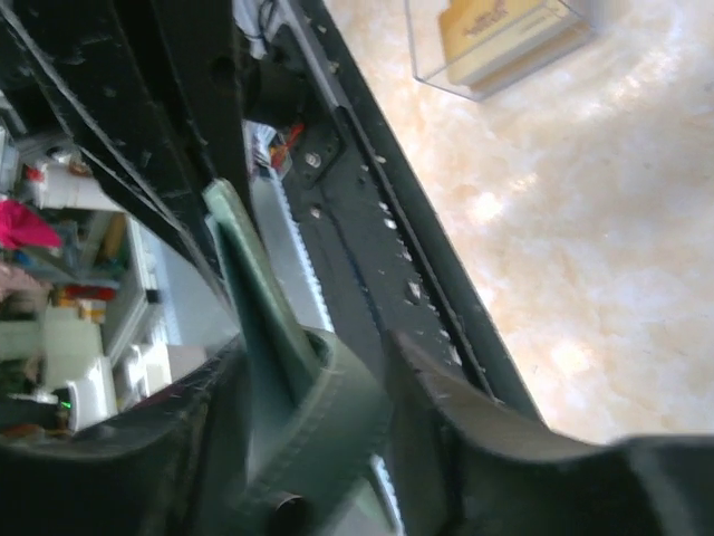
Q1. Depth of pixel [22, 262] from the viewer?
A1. 2997 mm.

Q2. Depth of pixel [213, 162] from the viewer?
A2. 134 mm.

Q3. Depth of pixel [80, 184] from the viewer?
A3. 876 mm.

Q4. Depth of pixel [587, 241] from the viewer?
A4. 301 mm.

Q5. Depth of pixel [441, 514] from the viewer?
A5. 80 mm.

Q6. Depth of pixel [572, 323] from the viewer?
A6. 306 mm.

